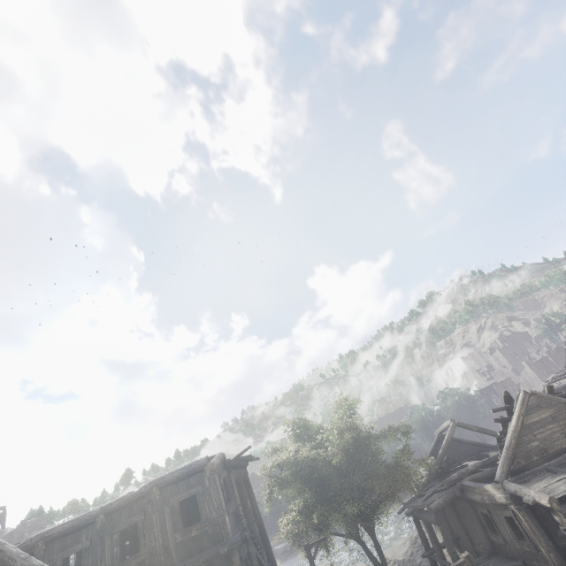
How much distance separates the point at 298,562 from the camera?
41719mm

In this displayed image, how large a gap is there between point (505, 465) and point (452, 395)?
5818 cm

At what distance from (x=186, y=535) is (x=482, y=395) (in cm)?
7442

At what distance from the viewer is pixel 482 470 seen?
1839 cm

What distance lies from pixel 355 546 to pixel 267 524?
2743 cm

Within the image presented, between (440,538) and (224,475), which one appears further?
(440,538)

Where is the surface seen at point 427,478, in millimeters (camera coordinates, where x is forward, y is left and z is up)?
(22031, -11257, -15250)

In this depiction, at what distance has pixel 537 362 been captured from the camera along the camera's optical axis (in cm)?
6219

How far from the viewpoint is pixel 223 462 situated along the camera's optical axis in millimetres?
13703

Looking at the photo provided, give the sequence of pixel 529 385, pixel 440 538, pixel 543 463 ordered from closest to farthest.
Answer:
1. pixel 543 463
2. pixel 440 538
3. pixel 529 385

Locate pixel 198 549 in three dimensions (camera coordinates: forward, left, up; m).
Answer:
(10.48, 3.13, -9.88)

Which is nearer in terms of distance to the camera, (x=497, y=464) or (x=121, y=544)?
(x=121, y=544)

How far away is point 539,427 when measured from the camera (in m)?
14.7

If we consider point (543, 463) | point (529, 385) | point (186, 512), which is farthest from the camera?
point (529, 385)

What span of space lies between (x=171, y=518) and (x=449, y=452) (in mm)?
25513

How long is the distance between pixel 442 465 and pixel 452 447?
20.5 ft

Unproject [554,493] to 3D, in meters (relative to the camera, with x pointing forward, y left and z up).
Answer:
(11.62, -11.16, -8.62)

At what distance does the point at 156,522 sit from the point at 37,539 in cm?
458

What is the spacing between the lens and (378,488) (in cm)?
2255

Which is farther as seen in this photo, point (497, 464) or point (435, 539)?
point (497, 464)

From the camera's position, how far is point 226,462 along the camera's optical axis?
13.4m

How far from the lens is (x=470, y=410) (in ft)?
198

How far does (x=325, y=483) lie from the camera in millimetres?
20719
